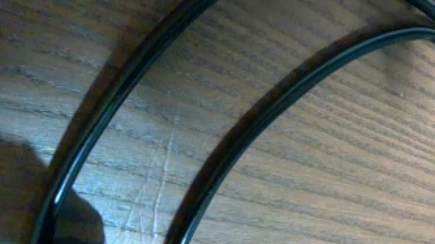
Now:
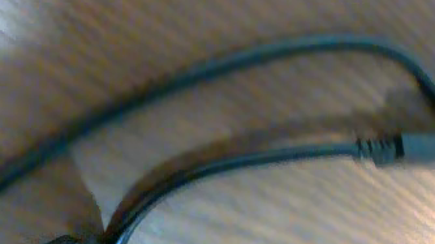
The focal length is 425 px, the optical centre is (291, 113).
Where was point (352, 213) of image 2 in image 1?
[218, 75]
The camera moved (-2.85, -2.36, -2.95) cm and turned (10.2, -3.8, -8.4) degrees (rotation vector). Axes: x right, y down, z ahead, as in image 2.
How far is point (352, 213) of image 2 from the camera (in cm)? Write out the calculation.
Match in image 1: (218, 75)
Lens distortion: small
With the camera's turn undone = (218, 75) rotated by (-10.2, 3.8, 8.4) degrees = (248, 143)
Parallax in x = 248 - 352 = -104 px
Pixels from centre = 248 - 291 = -43 px
Depth = (focal length × move right - pixels from centre × move ahead) / parallax = (425 × (-2.85) - (-43) × (-2.95)) / (-104) = (-1211.25 - 126.85) / (-104) = -1338.1 / (-104) = 12.9 cm
